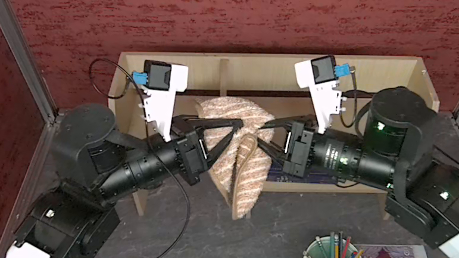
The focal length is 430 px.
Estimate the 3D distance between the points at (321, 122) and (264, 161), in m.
0.10
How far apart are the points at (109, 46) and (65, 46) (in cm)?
11.4
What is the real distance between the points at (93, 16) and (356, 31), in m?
0.64
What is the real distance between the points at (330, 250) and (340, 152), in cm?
35.8
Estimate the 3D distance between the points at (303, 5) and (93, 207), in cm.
72.9
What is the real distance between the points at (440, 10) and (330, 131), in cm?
68.1
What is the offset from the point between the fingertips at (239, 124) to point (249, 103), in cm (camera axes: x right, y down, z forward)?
1.3, -2.6, -0.7
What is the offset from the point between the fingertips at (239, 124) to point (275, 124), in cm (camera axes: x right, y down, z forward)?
4.6, 0.1, -2.1
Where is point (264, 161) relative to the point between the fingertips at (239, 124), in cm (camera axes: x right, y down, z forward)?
3.2, 5.0, -0.3
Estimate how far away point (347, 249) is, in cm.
81.3
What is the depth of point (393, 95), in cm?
46.6
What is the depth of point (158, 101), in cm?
50.5
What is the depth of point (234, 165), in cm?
56.1
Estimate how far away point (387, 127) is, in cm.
44.5
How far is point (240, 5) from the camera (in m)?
1.00
